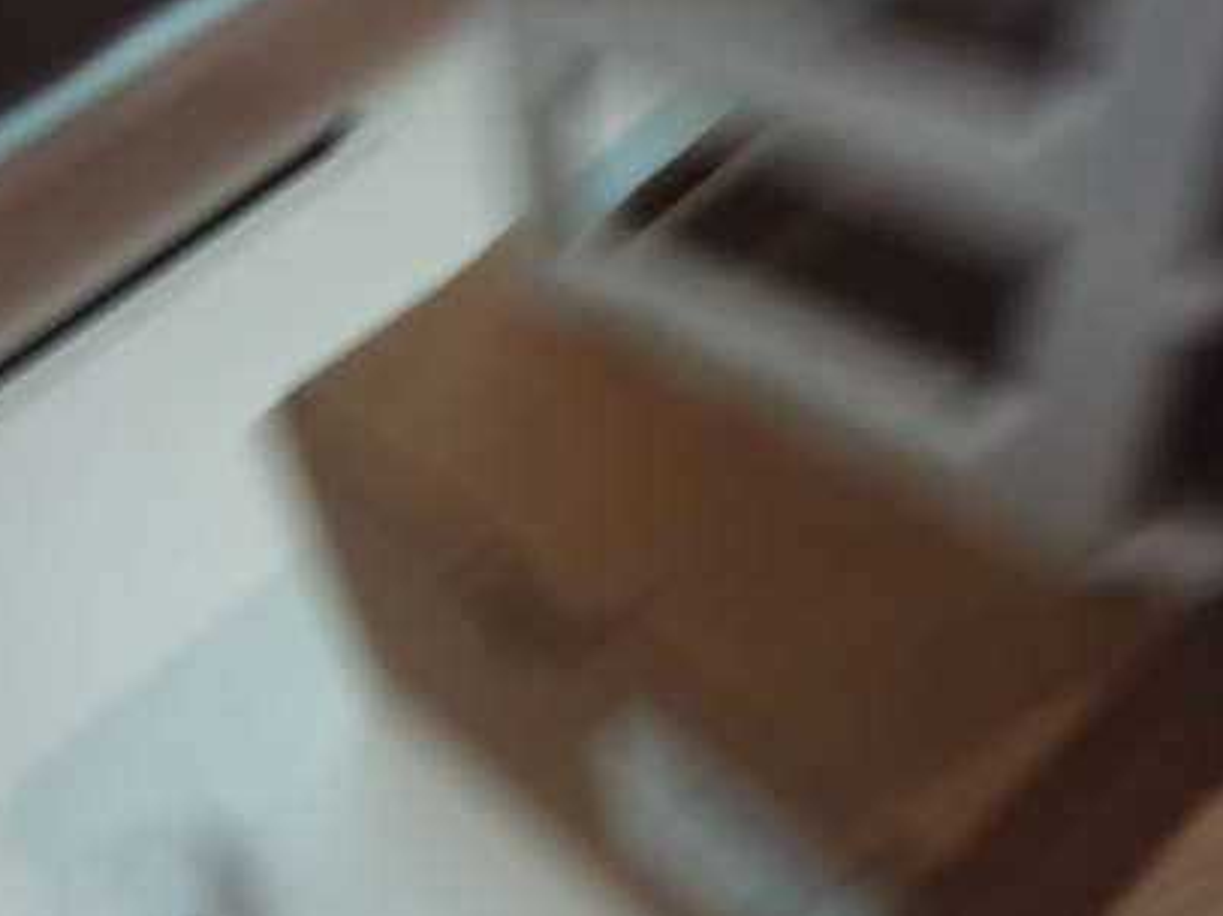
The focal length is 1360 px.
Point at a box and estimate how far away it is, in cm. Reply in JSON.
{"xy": [878, 754], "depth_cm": 19.9}
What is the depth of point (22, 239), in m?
0.515
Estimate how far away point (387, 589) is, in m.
0.297
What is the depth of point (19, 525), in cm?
40.8
